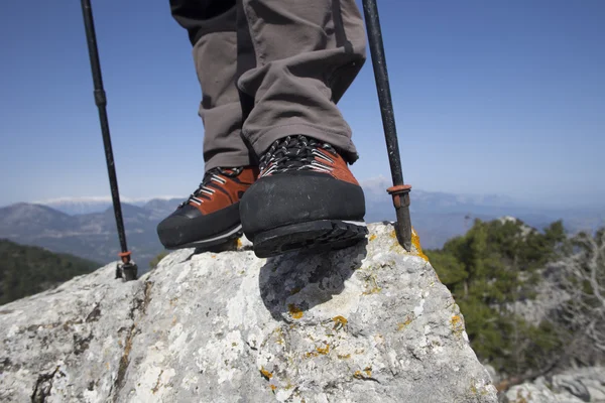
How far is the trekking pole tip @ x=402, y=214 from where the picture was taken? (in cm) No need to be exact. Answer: 45
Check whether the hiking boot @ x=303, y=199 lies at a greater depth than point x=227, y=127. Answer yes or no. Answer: no
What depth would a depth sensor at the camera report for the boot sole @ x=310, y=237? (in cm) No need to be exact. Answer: 38
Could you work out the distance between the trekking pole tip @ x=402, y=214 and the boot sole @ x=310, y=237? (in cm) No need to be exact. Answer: 12
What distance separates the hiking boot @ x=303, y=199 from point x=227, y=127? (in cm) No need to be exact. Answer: 23
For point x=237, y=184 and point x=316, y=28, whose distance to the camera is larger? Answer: point x=237, y=184
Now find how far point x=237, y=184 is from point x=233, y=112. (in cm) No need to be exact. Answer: 10
